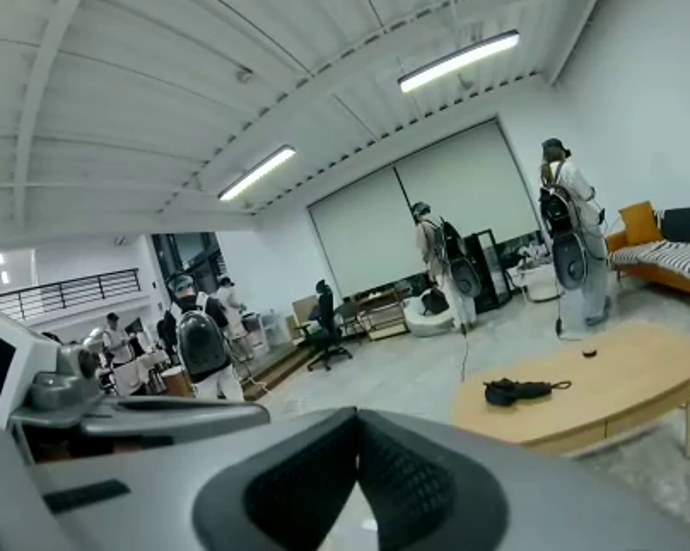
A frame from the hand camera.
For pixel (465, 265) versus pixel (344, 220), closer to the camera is pixel (465, 265).
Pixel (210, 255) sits 6.07 m from the camera.
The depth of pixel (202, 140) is 2.31 m.
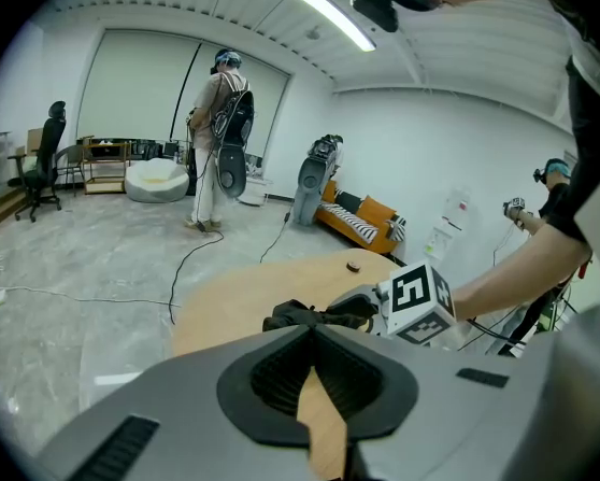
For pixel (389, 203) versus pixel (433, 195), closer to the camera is pixel (433, 195).
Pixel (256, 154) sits 3.01 m from the camera.
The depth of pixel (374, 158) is 2.34 m.
